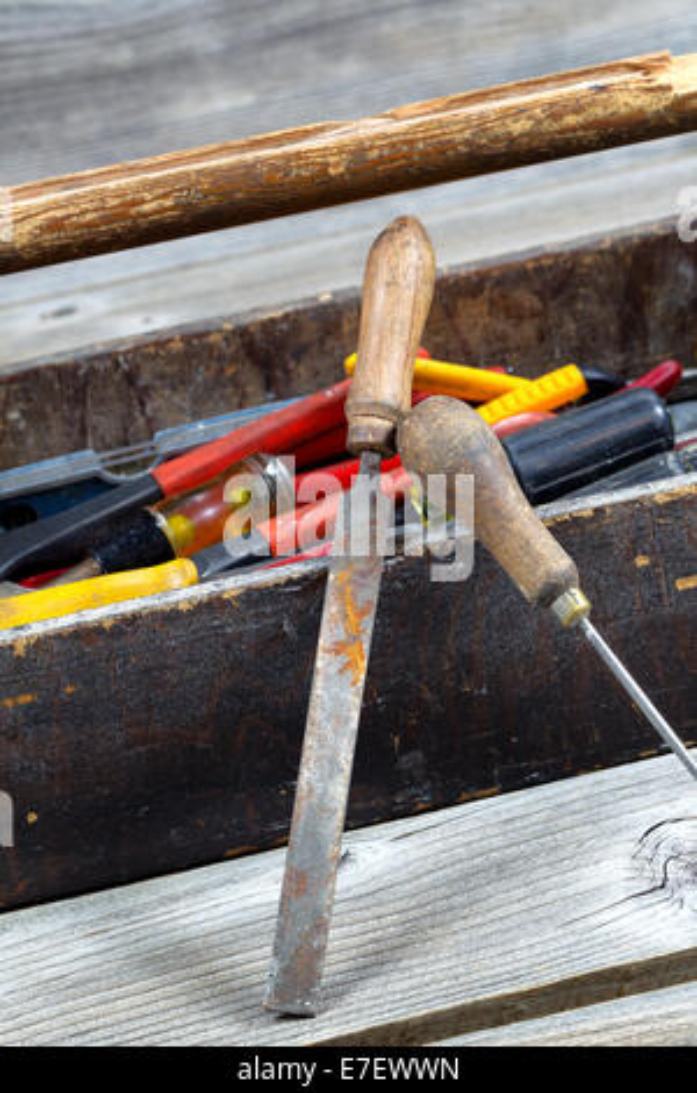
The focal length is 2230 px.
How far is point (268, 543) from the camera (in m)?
1.116
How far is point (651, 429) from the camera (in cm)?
112.4
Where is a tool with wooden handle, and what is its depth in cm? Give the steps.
Pixel: (349, 615)
Edges: (286, 1012), (405, 217)
Apparent size = √((405 - 286)² + (1012 - 217)²) = 804 px
True size ≈ 34.0 cm
Depth = focal length × true size / apparent size = 2230 × 34.0 / 804 = 94.3 cm
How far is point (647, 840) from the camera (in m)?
0.983
